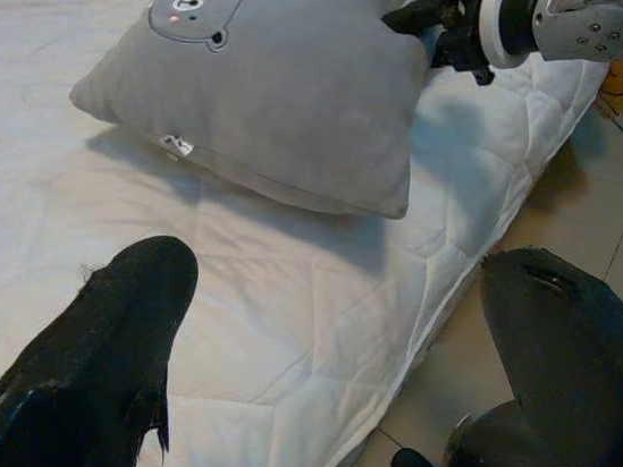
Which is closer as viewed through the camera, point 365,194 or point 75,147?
point 365,194

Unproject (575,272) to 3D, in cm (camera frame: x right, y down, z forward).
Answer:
(4.6, 0.7, 8.3)

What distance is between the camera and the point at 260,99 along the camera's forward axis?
0.318 meters

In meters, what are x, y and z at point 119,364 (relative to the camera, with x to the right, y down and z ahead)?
(-0.027, 0.019, 0.066)

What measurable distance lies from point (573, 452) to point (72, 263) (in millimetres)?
347

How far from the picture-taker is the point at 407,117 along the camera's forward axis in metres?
0.337

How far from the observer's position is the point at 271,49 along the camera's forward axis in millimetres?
317

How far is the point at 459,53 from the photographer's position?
0.352 meters

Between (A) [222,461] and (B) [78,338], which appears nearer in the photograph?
(B) [78,338]

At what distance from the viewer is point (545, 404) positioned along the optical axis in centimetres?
7.9

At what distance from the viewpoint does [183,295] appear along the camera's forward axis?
9.4 centimetres

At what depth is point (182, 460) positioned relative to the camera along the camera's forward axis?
0.279 metres

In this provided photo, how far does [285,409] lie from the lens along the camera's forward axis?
1.035 ft

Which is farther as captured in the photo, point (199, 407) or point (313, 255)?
point (313, 255)

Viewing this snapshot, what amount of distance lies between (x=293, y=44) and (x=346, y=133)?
72 mm

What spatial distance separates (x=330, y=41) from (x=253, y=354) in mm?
224

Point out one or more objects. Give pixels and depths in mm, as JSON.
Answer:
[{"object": "pillow", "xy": [271, 79], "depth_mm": 315}]

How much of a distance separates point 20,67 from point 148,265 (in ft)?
1.721
